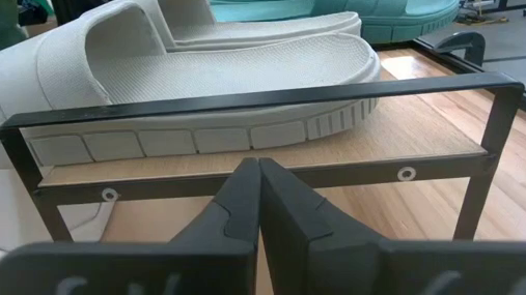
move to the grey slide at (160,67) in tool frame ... Left: 5 cm, up: 1 cm, forward: 10 cm
